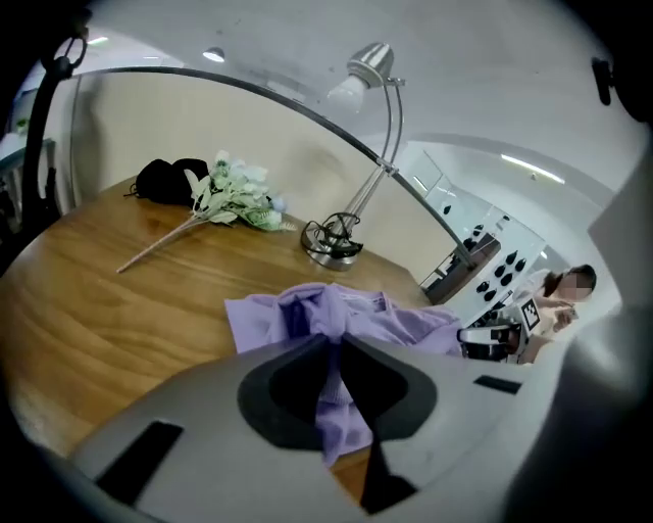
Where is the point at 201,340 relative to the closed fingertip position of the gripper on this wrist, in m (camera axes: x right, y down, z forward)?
(-0.137, 0.029, 0.007)

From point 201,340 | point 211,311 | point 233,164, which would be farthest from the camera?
point 233,164

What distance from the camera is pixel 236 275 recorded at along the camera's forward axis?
0.199 m

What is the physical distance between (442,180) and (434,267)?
12.295ft

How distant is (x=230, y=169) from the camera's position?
8.91 inches

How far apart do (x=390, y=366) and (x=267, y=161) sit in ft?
1.456

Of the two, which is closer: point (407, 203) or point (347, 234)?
point (347, 234)

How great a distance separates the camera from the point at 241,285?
0.192 metres

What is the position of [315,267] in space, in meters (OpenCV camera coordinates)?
(-0.031, 0.017, 0.319)

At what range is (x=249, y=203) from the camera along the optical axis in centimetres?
25.5

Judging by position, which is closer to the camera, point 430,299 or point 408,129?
point 430,299

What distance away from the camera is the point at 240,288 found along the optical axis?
7.42 inches

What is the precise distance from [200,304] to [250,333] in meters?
0.069

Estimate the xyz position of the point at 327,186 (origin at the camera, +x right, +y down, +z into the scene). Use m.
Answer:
(-0.010, -0.202, 0.404)

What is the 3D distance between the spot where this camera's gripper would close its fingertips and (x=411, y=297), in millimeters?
456

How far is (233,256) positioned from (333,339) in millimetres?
202

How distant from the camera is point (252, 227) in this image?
29.9cm

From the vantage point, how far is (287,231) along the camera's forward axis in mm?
362

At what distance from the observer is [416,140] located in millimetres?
2133

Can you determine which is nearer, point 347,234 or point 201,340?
point 201,340

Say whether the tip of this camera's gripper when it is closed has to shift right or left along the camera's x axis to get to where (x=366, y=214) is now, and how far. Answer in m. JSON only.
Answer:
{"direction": "right", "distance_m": 0.109}

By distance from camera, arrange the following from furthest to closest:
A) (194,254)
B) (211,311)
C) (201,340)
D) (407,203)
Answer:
(407,203) → (194,254) → (211,311) → (201,340)

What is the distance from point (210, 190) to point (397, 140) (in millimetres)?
347

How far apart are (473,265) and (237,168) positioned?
152.7cm

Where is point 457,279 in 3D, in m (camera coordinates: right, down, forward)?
(1.031, 0.166, 1.036)

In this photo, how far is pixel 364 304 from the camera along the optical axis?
295 mm

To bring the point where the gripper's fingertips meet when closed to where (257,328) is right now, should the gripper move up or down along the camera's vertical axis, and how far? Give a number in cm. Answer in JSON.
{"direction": "down", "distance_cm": 2.1}
